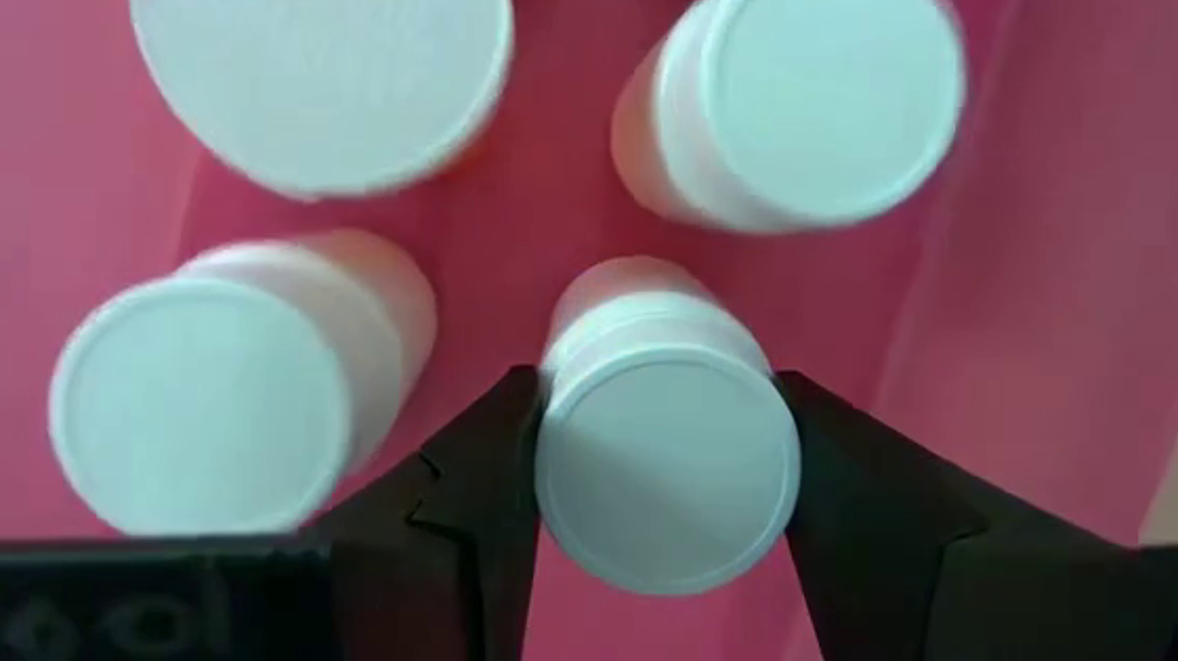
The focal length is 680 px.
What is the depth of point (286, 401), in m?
0.085
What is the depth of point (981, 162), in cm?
16.9
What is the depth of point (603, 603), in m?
0.171
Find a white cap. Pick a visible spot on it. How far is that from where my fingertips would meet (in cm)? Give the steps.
Where the fingertips would meet: pixel (668, 408), depth ≈ 11.0 cm
White cap: pixel (322, 11), depth ≈ 8.4 cm
Forward = object depth − fingertip depth = 8.4 − 11.0 = -2.6 cm
Right of the fingertips ≈ -4.5 cm
Down from the fingertips ≈ -5.4 cm
Straight-line distance = √(forward² + right² + down²) = √((-2.6)² + (-4.5)² + (-5.4)²) = 7.5 cm
